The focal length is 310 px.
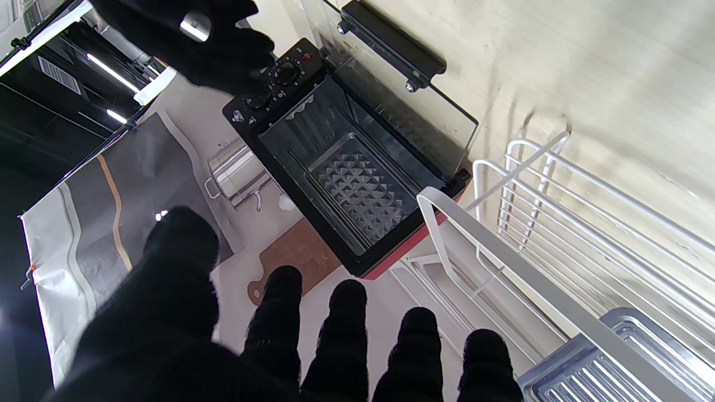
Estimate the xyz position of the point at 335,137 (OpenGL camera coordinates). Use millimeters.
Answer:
(-12, 99, -429)

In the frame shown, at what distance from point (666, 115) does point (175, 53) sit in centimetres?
29.5

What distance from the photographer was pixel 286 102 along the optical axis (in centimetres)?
44.6

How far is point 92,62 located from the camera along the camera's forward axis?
3227 millimetres

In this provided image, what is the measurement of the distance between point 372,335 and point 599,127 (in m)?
0.553

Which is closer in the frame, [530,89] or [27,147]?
[530,89]

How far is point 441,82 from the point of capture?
1.026ft

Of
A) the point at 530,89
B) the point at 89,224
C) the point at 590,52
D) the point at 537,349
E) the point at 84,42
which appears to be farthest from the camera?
the point at 84,42

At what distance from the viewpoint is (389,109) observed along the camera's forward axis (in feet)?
1.339

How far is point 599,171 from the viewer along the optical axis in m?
0.214

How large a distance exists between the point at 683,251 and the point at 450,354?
0.475 metres

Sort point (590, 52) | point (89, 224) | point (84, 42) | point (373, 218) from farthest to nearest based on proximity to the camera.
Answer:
point (84, 42) → point (89, 224) → point (373, 218) → point (590, 52)

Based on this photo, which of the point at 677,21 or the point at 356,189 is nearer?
the point at 677,21

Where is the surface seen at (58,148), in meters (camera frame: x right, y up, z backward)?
(-3.220, 0.667, -3.391)

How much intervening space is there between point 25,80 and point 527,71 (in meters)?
4.297

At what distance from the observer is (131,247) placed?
3.036 ft

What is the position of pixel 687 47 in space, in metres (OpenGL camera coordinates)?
(0.143, 0.067, -0.123)

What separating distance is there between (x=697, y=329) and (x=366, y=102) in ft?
1.282

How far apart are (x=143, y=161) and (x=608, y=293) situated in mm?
1234

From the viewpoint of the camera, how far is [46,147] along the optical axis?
3296 millimetres

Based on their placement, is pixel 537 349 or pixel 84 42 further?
pixel 84 42

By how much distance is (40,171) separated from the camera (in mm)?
3317

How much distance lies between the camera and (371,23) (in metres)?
0.291
